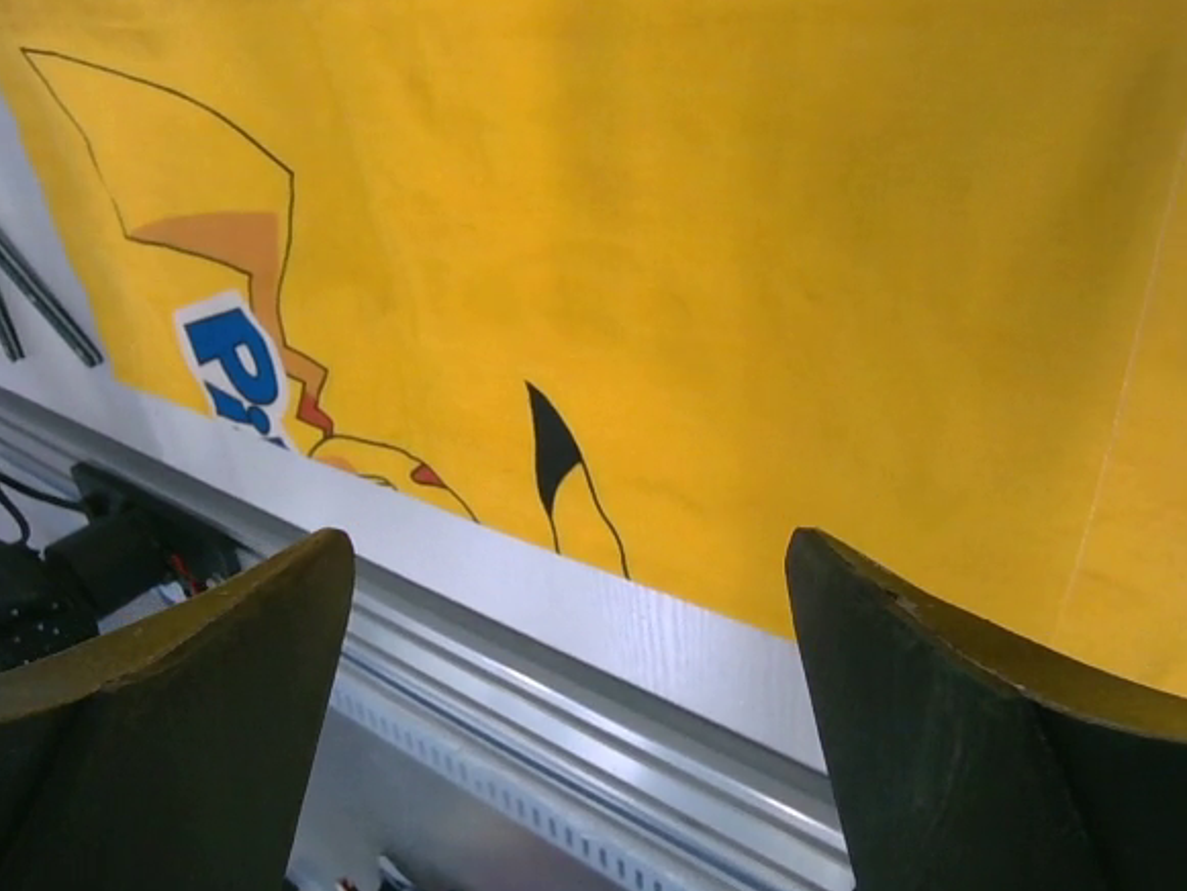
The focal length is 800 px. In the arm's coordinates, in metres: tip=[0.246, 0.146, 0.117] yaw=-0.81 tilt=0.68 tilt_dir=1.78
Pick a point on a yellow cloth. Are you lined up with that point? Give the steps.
Yellow cloth: pixel (836, 229)
Spot straight below the gripper: (782, 346)
Error right in the picture ≈ 0.010 m
Error up in the picture ≈ 0.036 m
Picture right, in the arm's axes = (cos(yaw), sin(yaw)) = (cos(-0.81), sin(-0.81)) = (0.689, -0.724)
Picture up, in the arm's axes = (-sin(yaw), cos(yaw)) = (0.724, 0.689)
Move = error right * picture right + error up * picture up = 0.010 * (0.689, -0.724) + 0.036 * (0.724, 0.689) = (0.033, 0.018) m
Goal = tip + move = (0.246, 0.146) + (0.033, 0.018) = (0.279, 0.164) m
Distance to move = sqrt(0.033^2 + 0.018^2) = 0.038 m
Lined up (within 0.02 m)? 0.038 >= 0.02, so no
